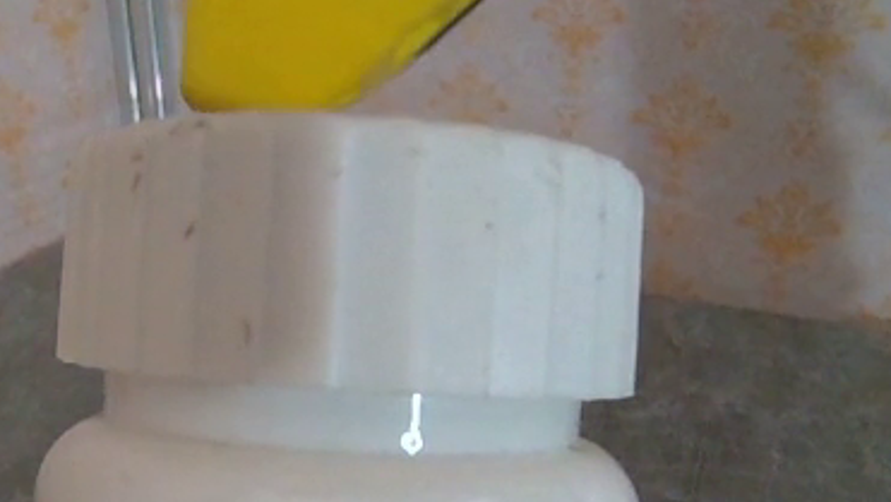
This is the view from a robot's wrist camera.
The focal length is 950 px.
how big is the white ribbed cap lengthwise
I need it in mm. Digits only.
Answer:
38
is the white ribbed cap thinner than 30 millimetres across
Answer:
Yep
